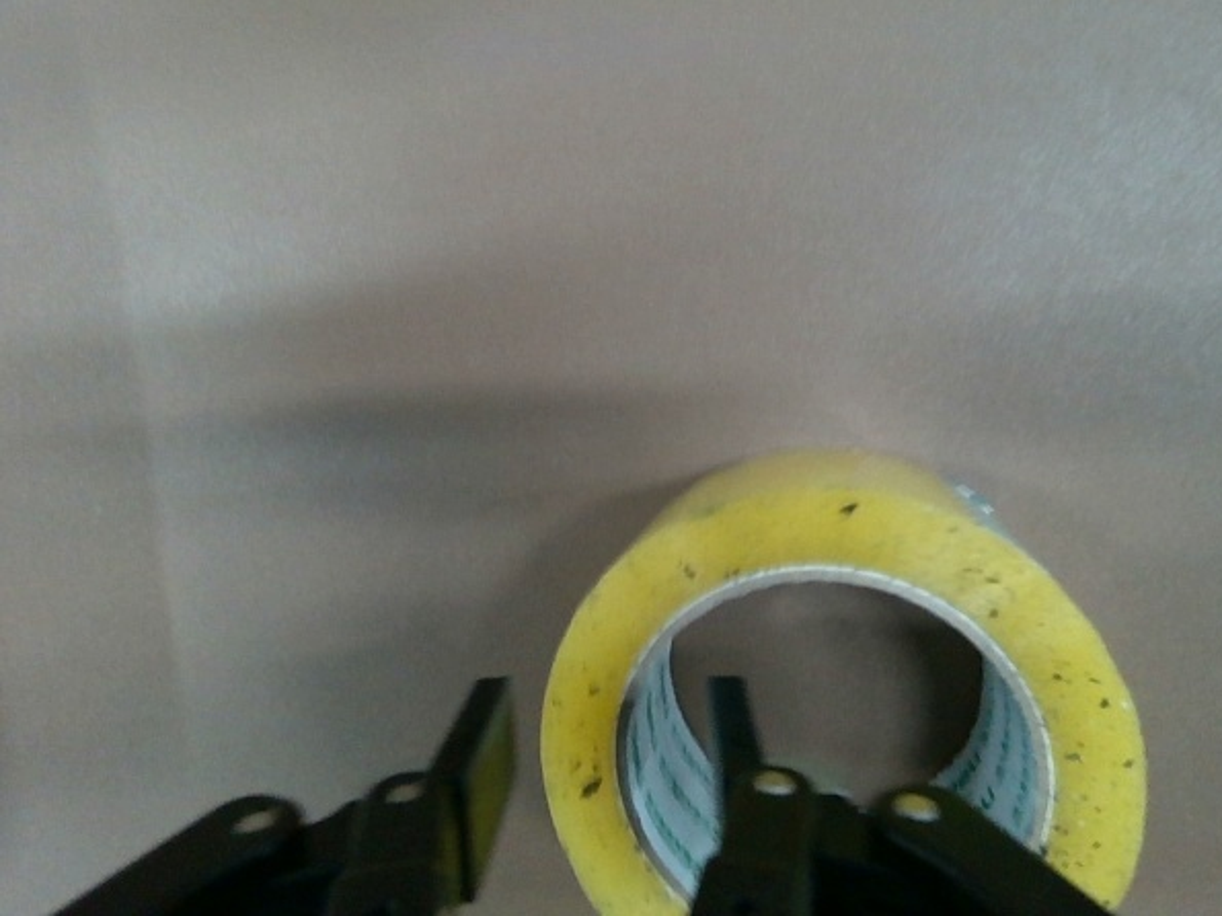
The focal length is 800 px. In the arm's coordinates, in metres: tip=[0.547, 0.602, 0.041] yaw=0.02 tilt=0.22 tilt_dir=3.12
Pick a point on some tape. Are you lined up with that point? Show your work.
Tape: at (1052, 760)
Where the gripper would land: (609, 715)
Offset right in the picture ~ 0.083 m
Offset up in the picture ~ 0.000 m
Picture right, in the arm's axes = (cos(yaw), sin(yaw)) = (cos(0.02), sin(0.02)) = (1.000, 0.020)
Picture up, in the arm's axes = (-sin(yaw), cos(yaw)) = (-0.020, 1.000)
Move = offset right * picture right + offset up * picture up = 0.083 * (1.000, 0.020) + 0.000 * (-0.020, 1.000) = (0.083, 0.002) m
Goal = tip + move = (0.547, 0.602) + (0.083, 0.002) = (0.630, 0.604) m
Length of the move = sqrt(0.083**2 + 0.002**2) = 0.083 m
Lined up (within 0.02 m)? 0.083 >= 0.02, so no
